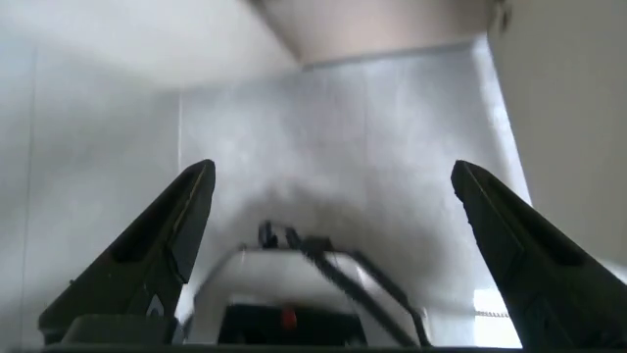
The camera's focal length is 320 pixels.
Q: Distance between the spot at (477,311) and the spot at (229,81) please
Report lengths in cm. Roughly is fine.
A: Around 84 cm.
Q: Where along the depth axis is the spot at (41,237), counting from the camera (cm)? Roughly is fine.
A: The spot at (41,237) sits about 65 cm away.
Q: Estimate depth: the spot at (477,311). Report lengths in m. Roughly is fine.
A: The spot at (477,311) sits about 0.73 m away.
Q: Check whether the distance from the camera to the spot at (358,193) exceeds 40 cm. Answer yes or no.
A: Yes
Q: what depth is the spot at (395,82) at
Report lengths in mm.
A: Roughly 785 mm.
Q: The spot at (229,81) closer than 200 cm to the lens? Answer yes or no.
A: Yes
